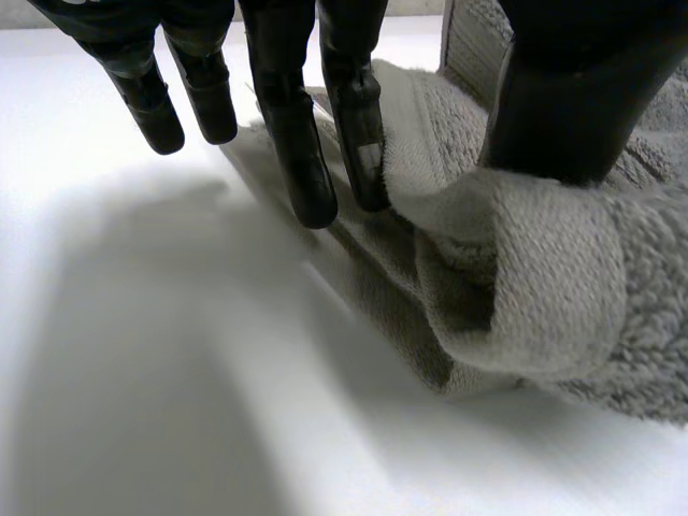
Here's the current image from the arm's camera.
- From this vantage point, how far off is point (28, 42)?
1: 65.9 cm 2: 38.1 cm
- 2
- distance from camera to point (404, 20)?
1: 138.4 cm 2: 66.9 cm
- 2
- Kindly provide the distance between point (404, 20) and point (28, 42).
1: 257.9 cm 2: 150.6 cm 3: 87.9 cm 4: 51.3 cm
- 4
